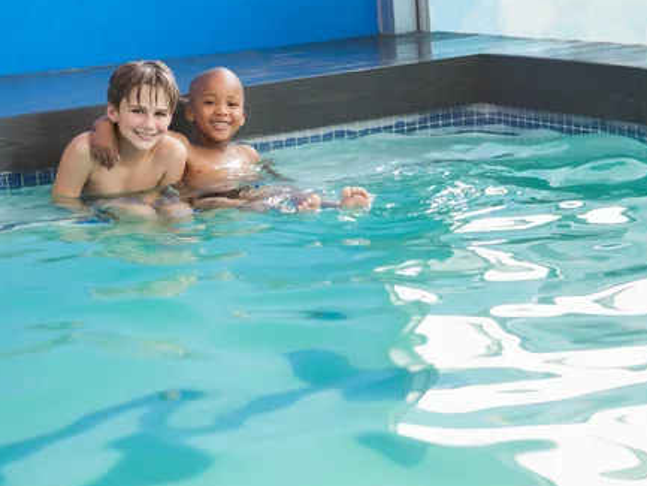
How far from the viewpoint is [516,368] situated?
2680 mm

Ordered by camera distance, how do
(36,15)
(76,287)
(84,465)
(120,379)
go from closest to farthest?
1. (84,465)
2. (120,379)
3. (76,287)
4. (36,15)

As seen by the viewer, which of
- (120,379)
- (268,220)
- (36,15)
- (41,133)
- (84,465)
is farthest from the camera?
(36,15)

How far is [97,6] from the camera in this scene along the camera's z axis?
7428mm

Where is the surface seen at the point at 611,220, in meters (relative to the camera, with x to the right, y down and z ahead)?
(0.97, -0.08, 3.95)

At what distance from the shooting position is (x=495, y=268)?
137 inches

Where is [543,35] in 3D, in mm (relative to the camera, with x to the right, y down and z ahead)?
(1369, -1295, 7310)

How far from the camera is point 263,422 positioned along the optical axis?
2.52 metres

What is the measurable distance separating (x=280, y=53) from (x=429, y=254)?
3.91 m

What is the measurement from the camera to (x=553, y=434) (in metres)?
2.33

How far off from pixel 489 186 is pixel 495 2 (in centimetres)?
328

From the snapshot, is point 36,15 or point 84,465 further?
point 36,15

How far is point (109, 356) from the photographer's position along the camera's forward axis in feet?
9.85

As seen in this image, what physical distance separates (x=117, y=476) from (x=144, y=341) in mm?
795

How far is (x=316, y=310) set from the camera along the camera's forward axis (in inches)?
127

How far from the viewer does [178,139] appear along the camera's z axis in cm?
485

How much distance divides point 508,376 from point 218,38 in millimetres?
5494

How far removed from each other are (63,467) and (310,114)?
3.78m

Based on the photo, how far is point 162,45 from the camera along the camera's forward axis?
763cm

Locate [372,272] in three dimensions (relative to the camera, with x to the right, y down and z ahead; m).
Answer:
(0.15, 0.09, 3.55)

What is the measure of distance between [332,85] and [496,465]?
157 inches

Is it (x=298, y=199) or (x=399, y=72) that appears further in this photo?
(x=399, y=72)
